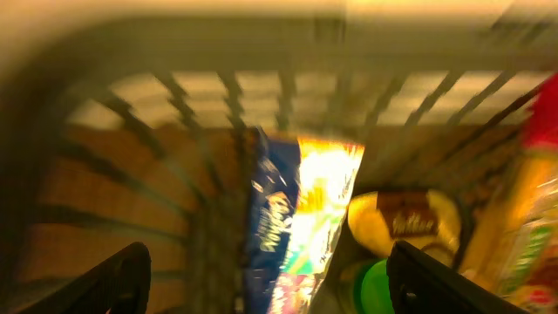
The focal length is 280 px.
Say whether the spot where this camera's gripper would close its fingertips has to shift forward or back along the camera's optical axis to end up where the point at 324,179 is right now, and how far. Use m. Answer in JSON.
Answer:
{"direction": "forward", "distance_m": 0.095}

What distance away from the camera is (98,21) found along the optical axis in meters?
0.137

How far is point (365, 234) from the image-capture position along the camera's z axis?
33.3 centimetres

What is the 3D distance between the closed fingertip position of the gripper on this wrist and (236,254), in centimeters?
25.9

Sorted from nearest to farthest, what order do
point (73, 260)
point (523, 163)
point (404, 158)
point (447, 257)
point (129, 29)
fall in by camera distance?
1. point (129, 29)
2. point (73, 260)
3. point (523, 163)
4. point (404, 158)
5. point (447, 257)

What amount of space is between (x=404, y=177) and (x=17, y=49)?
14.00 inches

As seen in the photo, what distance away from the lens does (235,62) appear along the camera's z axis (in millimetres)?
167

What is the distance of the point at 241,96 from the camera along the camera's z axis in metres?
0.196

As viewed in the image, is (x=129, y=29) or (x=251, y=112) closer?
(x=129, y=29)

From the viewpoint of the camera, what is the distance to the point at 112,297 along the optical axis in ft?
0.239

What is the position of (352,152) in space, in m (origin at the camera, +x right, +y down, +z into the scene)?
(0.049, -0.004, 0.192)

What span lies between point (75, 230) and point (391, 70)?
0.218 metres

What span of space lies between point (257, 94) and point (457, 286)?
160 mm

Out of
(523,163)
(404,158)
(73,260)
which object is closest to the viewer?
(73,260)

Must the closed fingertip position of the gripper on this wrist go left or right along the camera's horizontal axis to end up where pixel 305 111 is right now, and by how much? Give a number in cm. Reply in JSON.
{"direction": "right", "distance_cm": 2.0}

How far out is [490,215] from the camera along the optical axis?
242 mm

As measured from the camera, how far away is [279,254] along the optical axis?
20.5 centimetres

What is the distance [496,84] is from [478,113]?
0.038 metres

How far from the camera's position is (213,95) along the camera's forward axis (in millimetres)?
193

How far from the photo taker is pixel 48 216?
0.153 m

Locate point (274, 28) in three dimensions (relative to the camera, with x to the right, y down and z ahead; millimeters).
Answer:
(-3, -67, 147)

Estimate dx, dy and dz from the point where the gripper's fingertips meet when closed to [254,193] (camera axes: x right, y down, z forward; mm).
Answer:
(-17, -9, 103)

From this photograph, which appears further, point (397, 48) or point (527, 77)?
point (527, 77)

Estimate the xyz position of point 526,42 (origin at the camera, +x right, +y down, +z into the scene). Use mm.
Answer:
(142, -67, 161)

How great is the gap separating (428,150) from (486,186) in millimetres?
110

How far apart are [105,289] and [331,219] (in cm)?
15.2

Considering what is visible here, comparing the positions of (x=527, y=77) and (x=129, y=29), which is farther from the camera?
(x=527, y=77)
